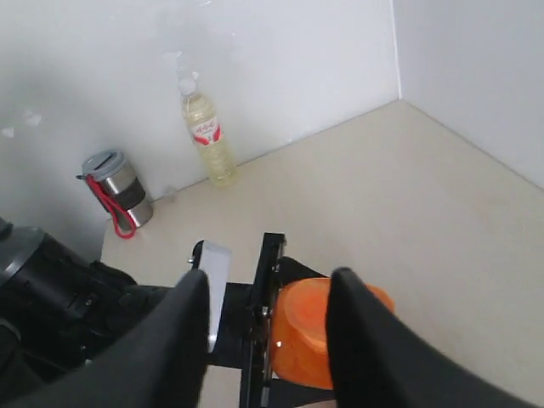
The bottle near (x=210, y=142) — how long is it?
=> 23.3 centimetres
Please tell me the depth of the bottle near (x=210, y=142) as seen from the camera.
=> 82.2 centimetres
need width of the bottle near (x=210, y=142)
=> 5.8 centimetres
